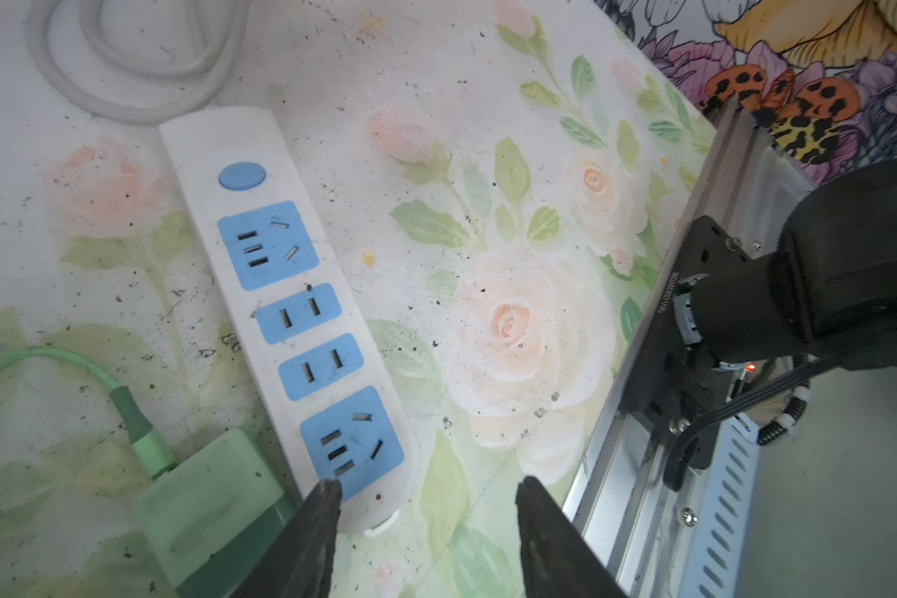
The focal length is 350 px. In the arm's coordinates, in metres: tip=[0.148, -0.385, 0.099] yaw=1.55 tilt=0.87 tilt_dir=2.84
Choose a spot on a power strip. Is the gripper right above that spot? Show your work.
Power strip: at (295, 317)
Spot straight below the gripper: (381, 482)
Error right in the picture: about -0.041 m
Error up in the picture: about 0.063 m
Picture right, in the arm's axes = (cos(yaw), sin(yaw)) = (cos(1.55), sin(1.55)) = (0.021, 1.000)
Picture up, in the arm's axes = (-sin(yaw), cos(yaw)) = (-1.000, 0.021)
Move = error right * picture right + error up * picture up = -0.041 * (0.021, 1.000) + 0.063 * (-1.000, 0.021) = (-0.064, -0.040) m
Target = tip + move = (0.148, -0.385) + (-0.064, -0.040) = (0.084, -0.425) m
Length of the move = sqrt((-0.064)^2 + (-0.040)^2) = 0.075 m
Lined up (within 0.02 m)? 0.075 >= 0.02, so no
